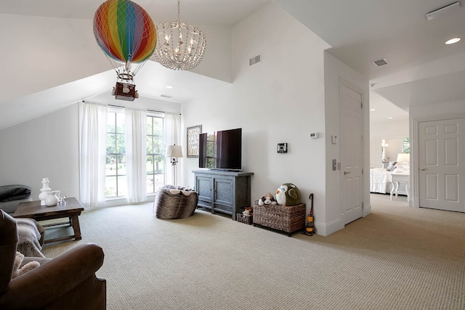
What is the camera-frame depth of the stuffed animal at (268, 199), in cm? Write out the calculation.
Opposite edges: (258, 203), (276, 202)
Real size parallel to the image plane: about 30.5 cm
Size in the image = sqrt((276 - 258)^2 + (203 - 202)^2) = 18 px
Focal length: about 230 px
Depth = focal length * real size / size in the image = 230 * 30.5 / 18 = 389.7 cm
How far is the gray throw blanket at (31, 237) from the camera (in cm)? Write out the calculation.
Opposite edges: (29, 218), (29, 256)
Real size parallel to the image plane: about 36.5 cm
Size in the image = 256 - 218 = 38 px
Depth = focal length * real size / size in the image = 230 * 36.5 / 38 = 220.9 cm
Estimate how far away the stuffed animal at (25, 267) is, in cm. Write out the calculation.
Opposite edges: (13, 264), (40, 264)
Real size parallel to the image plane: about 13.8 cm
Size in the image = 40 - 13 = 27 px
Depth = focal length * real size / size in the image = 230 * 13.8 / 27 = 117.6 cm
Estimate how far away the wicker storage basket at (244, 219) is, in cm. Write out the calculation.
Opposite edges: (236, 217), (252, 220)
Real size parallel to the image plane: about 29.0 cm
Size in the image = sqrt((252 - 236)^2 + (220 - 217)^2) = 16 px
Depth = focal length * real size / size in the image = 230 * 29.0 / 16 = 416.9 cm
